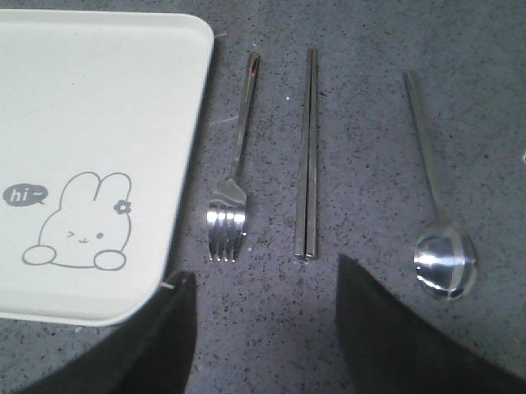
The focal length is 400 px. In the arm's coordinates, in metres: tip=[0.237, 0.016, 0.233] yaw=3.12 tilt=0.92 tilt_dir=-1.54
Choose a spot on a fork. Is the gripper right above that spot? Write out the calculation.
Fork: at (227, 207)
Going straight down, the gripper lands at: (286, 366)
Gap right in the image ≈ -0.035 m
Gap up in the image ≈ 0.096 m
Image right, in the arm's axes = (cos(yaw), sin(yaw)) = (cos(3.12), sin(3.12)) = (-1.000, 0.022)
Image up, in the arm's axes = (-sin(yaw), cos(yaw)) = (-0.022, -1.000)
Move = gap right * image right + gap up * image up = -0.035 * (-1.000, 0.022) + 0.096 * (-0.022, -1.000) = (0.033, -0.097) m
New position = tip + move = (0.237, 0.016) + (0.033, -0.097) = (0.270, -0.081) m
Length of the move = sqrt(0.033^2 + (-0.097)^2) = 0.102 m
Lined up (within 0.02 m)? 0.102 >= 0.02, so no
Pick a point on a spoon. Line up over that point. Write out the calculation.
Spoon: at (445, 250)
Going straight down, the gripper lands at: (286, 366)
Gap right in the image ≈ 0.099 m
Gap up in the image ≈ 0.062 m
Image right, in the arm's axes = (cos(yaw), sin(yaw)) = (cos(3.12), sin(3.12)) = (-1.000, 0.022)
Image up, in the arm's axes = (-sin(yaw), cos(yaw)) = (-0.022, -1.000)
Move = gap right * image right + gap up * image up = 0.099 * (-1.000, 0.022) + 0.062 * (-0.022, -1.000) = (-0.100, -0.060) m
New position = tip + move = (0.237, 0.016) + (-0.100, -0.060) = (0.137, -0.044) m
Length of the move = sqrt((-0.100)^2 + (-0.060)^2) = 0.117 m
Lined up before the move (within 0.02 m)? 0.117 >= 0.02, so no
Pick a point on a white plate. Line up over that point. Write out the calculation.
White plate: at (101, 88)
Going straight down, the gripper lands at: (286, 366)
Gap right in the image ≈ -0.140 m
Gap up in the image ≈ 0.209 m
Image right, in the arm's axes = (cos(yaw), sin(yaw)) = (cos(3.12), sin(3.12)) = (-1.000, 0.022)
Image up, in the arm's axes = (-sin(yaw), cos(yaw)) = (-0.022, -1.000)
Move = gap right * image right + gap up * image up = -0.140 * (-1.000, 0.022) + 0.209 * (-0.022, -1.000) = (0.135, -0.212) m
New position = tip + move = (0.237, 0.016) + (0.135, -0.212) = (0.372, -0.196) m
Length of the move = sqrt(0.135^2 + (-0.212)^2) = 0.251 m
Lined up before the move (within 0.02 m)? 0.251 >= 0.02, so no
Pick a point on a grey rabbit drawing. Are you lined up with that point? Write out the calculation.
Grey rabbit drawing: at (86, 233)
Going straight down, the gripper lands at: (286, 366)
Gap right in the image ≈ -0.127 m
Gap up in the image ≈ 0.082 m
Image right, in the arm's axes = (cos(yaw), sin(yaw)) = (cos(3.12), sin(3.12)) = (-1.000, 0.022)
Image up, in the arm's axes = (-sin(yaw), cos(yaw)) = (-0.022, -1.000)
Move = gap right * image right + gap up * image up = -0.127 * (-1.000, 0.022) + 0.082 * (-0.022, -1.000) = (0.125, -0.085) m
New position = tip + move = (0.237, 0.016) + (0.125, -0.085) = (0.362, -0.069) m
Length of the move = sqrt(0.125^2 + (-0.085)^2) = 0.151 m
Lined up (within 0.02 m)? 0.151 >= 0.02, so no
